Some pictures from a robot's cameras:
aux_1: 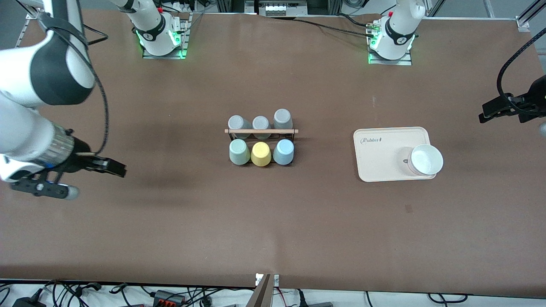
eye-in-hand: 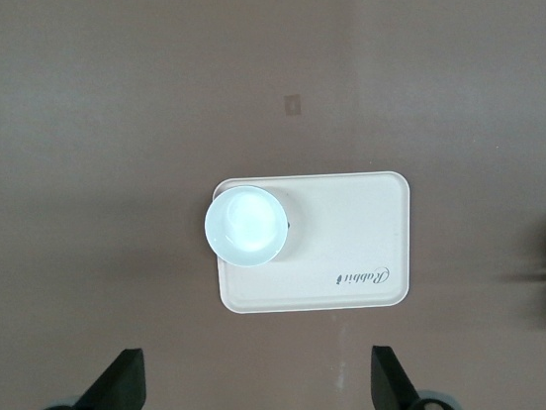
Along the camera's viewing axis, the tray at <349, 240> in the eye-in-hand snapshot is 610 millimetres out.
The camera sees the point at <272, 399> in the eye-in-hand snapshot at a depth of 657 millimetres.
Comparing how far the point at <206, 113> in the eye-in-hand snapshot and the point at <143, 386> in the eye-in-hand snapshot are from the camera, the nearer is the point at <143, 386> in the eye-in-hand snapshot.
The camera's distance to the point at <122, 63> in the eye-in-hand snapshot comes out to 575 millimetres.
